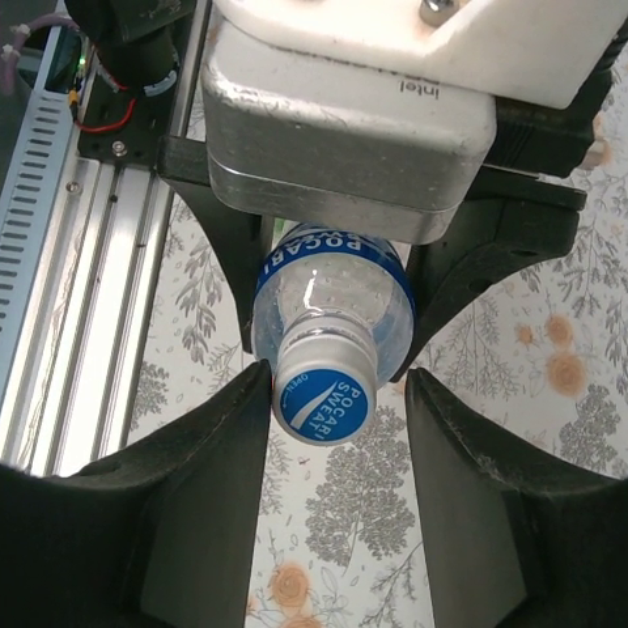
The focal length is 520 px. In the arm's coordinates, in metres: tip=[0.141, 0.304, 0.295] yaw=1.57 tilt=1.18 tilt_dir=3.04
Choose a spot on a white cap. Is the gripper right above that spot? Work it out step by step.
White cap: pixel (326, 390)
Where the gripper would land: (338, 378)
Gap right in the picture ≈ -0.005 m
Gap up in the picture ≈ -0.005 m
Picture right, in the arm's axes = (cos(yaw), sin(yaw)) = (cos(1.57), sin(1.57)) = (0.001, 1.000)
Picture up, in the arm's axes = (-sin(yaw), cos(yaw)) = (-1.000, 0.001)
Move = gap right × picture right + gap up × picture up = -0.005 × (0.001, 1.000) + (-0.005) × (-1.000, 0.001) = (0.005, -0.005) m
Target = tip + move = (0.141, 0.304) + (0.005, -0.005) = (0.146, 0.299) m
Length of the move = √(0.005² + (-0.005)²) = 0.007 m
Lined up (within 0.02 m)? 0.007 < 0.02, so yes
